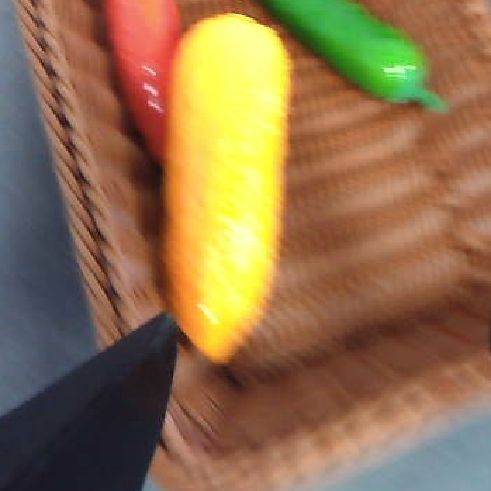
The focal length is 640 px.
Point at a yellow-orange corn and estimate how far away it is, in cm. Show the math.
Position in the image: (230, 89)
Opposite edges: (213, 359), (234, 15)
Apparent span = sqrt((234 - 213)^2 + (359 - 15)^2) = 345 px
Physical span: about 14.0 cm
Depth = focal length * physical span / apparent span = 640 * 14.0 / 345 = 26.0 cm
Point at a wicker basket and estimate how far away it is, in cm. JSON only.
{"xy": [426, 218], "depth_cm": 30.8}
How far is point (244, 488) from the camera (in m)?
0.202
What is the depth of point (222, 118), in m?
0.253
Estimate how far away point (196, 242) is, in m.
0.241
